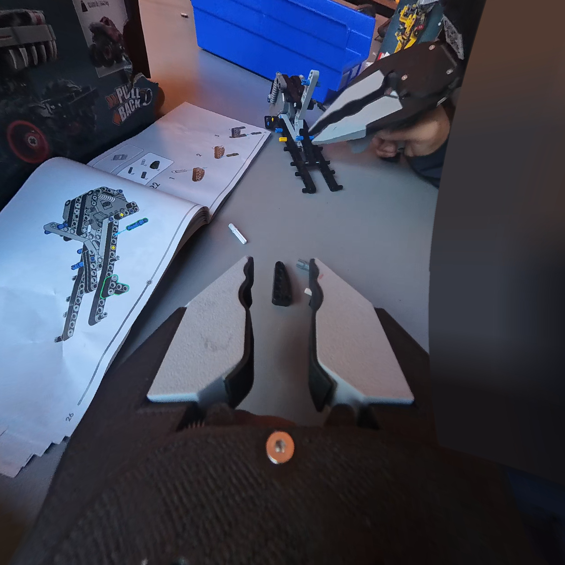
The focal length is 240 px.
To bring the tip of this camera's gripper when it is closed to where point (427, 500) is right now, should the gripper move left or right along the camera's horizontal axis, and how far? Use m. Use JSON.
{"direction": "right", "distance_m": 0.026}

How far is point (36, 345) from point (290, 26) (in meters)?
0.511

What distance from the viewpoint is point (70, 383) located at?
13.2 cm

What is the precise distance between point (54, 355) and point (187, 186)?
174 millimetres

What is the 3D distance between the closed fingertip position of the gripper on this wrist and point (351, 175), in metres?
0.233

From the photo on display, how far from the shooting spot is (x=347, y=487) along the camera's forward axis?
4.4 cm

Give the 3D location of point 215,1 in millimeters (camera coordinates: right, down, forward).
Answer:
(-108, -452, 382)

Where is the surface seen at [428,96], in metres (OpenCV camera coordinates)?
(0.154, -0.196, 0.250)

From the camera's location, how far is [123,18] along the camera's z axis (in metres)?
0.207

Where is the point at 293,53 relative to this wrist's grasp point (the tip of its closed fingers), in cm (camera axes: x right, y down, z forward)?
(1.8, -36.1, 23.7)

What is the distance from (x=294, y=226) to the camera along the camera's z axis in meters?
0.245

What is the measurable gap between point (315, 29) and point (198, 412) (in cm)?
50.9

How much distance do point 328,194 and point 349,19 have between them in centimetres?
46.1

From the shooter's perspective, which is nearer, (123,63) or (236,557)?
(236,557)

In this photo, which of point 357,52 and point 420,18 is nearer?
point 357,52

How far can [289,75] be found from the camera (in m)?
0.415

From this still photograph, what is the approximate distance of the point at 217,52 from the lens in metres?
0.437

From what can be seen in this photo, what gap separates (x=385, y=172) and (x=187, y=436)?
0.392m

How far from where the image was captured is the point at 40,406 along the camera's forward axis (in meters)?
0.125

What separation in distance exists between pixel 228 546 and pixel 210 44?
0.631 meters

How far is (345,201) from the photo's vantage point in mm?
287

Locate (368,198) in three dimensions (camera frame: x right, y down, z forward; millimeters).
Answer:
(109, -106, 300)

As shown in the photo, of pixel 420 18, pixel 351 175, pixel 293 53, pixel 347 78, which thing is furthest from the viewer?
pixel 420 18

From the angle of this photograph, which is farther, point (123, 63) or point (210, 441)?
point (123, 63)

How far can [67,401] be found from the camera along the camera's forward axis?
5.06 inches

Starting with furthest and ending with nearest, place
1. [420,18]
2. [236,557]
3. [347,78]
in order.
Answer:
[420,18], [347,78], [236,557]

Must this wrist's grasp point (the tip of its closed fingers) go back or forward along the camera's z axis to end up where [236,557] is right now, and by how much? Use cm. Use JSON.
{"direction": "back", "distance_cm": 11.5}
